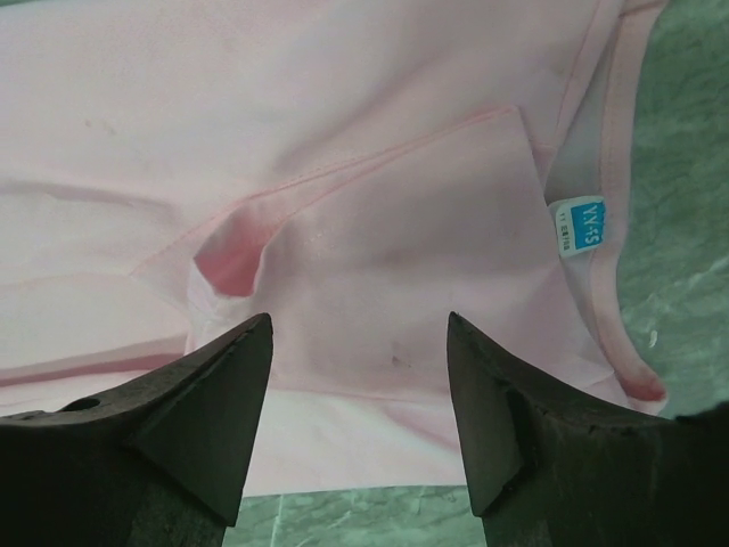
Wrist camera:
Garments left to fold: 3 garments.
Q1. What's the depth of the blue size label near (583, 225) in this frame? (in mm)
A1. approx. 189 mm

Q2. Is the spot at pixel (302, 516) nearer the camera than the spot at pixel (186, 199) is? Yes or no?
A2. no

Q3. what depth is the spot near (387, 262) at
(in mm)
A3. approx. 198 mm

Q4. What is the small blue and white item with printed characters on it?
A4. It is a label attached to the pink fabric item.

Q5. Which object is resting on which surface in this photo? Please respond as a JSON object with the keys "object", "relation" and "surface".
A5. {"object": "pink fabric item", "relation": "on", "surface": "green marbled surface"}

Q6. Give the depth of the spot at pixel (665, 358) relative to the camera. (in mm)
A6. approx. 215 mm

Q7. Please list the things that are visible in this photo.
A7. The photo shows a pink fabric item with a blue and white label, a green marbled surface and two dark gripper jaws.

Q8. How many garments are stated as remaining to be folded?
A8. 3 garments

